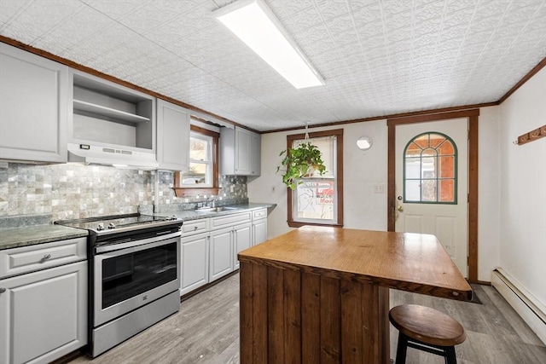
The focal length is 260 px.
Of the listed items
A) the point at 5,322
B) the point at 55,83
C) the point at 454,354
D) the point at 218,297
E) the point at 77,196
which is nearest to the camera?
the point at 454,354

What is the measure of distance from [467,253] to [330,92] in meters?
2.72

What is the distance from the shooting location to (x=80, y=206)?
2510 mm

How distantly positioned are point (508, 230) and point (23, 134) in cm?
465

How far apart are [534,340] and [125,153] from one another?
153 inches

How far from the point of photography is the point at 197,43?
6.24ft

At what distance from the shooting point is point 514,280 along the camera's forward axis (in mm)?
2787

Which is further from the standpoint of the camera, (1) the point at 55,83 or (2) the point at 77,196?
(2) the point at 77,196

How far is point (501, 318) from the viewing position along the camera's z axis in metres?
2.53

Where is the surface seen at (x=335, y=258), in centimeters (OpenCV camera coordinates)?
(35, 42, 146)

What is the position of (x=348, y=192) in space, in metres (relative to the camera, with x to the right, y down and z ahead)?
(1.18, 0.16, 4.13)

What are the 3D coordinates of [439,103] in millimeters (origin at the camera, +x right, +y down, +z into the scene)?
(2065, -972, 3277)

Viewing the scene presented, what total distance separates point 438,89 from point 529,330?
7.81 ft

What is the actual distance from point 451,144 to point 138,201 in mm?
3991

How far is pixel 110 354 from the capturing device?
79.8 inches

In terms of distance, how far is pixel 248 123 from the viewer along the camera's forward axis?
14.0ft

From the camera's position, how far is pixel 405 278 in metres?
1.16

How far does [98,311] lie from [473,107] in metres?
4.51

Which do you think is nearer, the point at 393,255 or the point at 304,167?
the point at 393,255

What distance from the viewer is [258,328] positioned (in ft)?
5.07

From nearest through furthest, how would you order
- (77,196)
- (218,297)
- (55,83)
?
(55,83) → (77,196) → (218,297)

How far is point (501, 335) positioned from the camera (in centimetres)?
226

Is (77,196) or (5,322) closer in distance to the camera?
(5,322)
